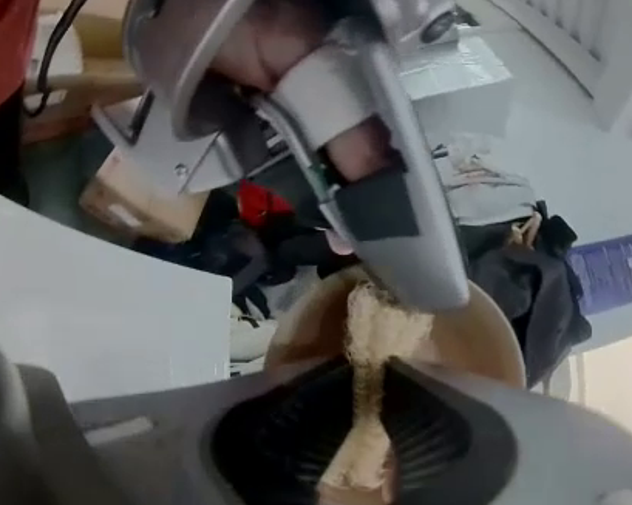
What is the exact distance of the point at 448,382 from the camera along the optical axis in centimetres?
6.9

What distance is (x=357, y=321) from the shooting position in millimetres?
103

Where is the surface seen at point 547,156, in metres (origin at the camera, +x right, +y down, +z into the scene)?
(1.117, -0.477, 0.725)

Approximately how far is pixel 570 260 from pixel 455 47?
1.182m

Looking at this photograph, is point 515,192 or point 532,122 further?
point 532,122

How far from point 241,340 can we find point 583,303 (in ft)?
4.689

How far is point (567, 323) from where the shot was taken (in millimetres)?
391

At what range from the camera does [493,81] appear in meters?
0.628

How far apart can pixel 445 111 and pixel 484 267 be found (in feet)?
2.651

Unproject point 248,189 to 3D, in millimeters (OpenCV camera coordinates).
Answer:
(-226, -203, 755)

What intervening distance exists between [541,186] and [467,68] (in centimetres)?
65.6

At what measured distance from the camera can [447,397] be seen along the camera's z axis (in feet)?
0.199

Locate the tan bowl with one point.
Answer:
(473, 329)

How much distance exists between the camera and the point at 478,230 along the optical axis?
0.516m

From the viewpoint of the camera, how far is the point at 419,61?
853 millimetres

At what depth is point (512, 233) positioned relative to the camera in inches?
17.25

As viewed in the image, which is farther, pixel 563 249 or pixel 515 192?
pixel 515 192

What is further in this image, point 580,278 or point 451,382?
point 580,278
